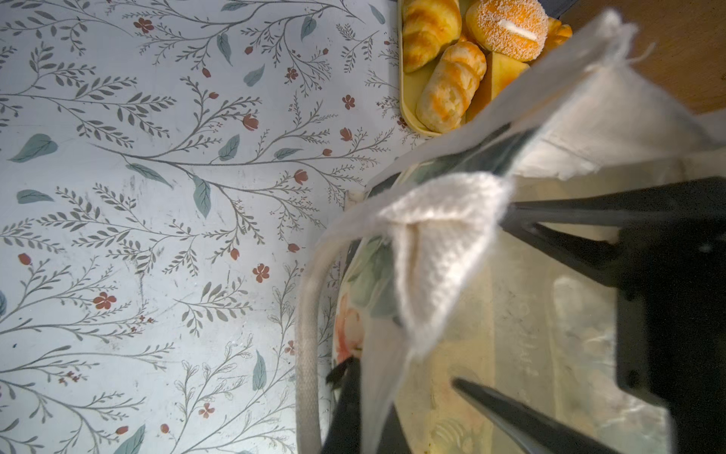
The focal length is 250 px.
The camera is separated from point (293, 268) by 27.3 cm.
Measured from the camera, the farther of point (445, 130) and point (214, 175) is point (445, 130).
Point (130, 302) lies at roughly 22.7 cm from the camera.
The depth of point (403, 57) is 32.7 cm.
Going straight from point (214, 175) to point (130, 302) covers 12.9 cm.
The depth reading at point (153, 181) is 24.1 cm.
